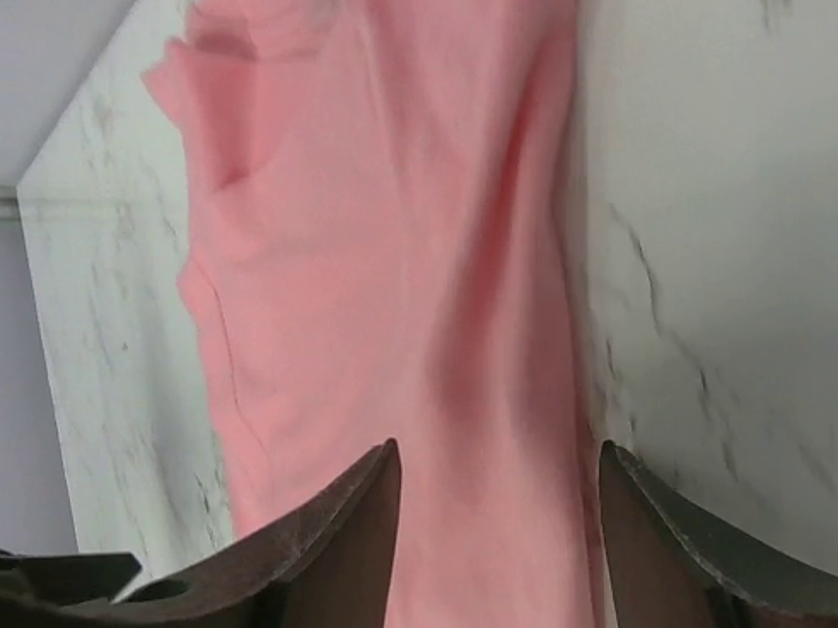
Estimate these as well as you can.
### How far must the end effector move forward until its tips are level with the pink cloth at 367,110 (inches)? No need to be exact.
4in.

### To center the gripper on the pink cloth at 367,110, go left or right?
Left.

